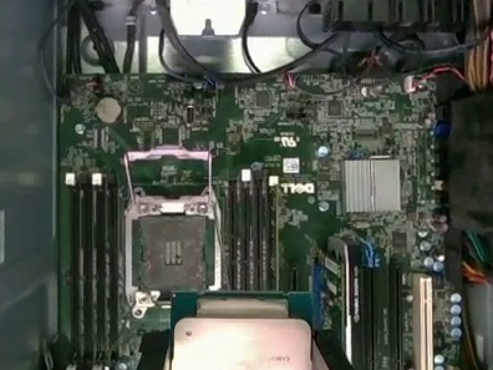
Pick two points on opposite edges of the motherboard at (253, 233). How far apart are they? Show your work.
Actual size ≈ 30.7 cm
Opposite edges: (59, 233), (442, 233)
Size in pixels = 442 - 59 = 383 px
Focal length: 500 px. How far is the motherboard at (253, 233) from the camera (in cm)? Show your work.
Distance = focal length · actual size / size in pixels = 500 · 30.7 / 383 = 40.1 cm
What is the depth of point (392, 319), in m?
0.391
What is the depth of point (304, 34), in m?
0.415
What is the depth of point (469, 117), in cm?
34.9
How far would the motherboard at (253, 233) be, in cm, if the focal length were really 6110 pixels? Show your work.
Distance = focal length · actual size / size in pixels = 6110 · 30.7 / 383 = 489.8 cm
